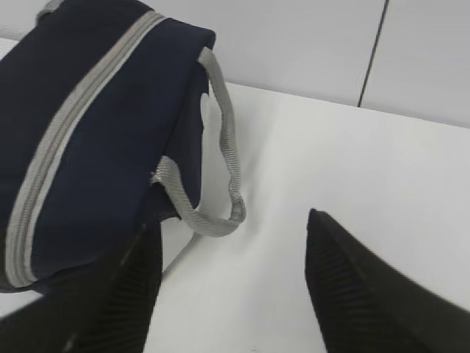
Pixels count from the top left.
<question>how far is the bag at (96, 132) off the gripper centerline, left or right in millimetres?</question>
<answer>Taken left-right from the claw, the bag at (96, 132) is located 80mm left.</answer>
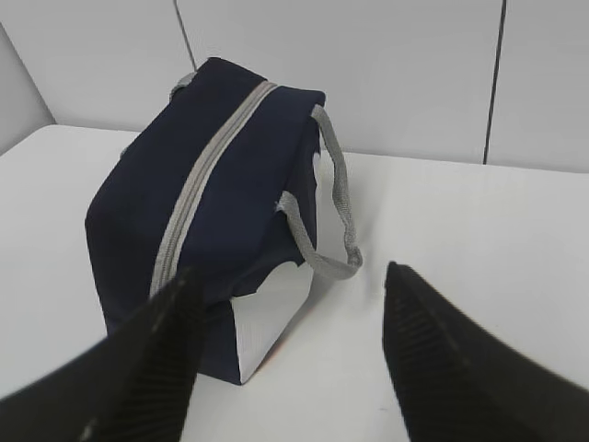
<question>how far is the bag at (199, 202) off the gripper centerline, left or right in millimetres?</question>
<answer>Taken left-right from the claw, the bag at (199, 202) is located 60mm left.</answer>
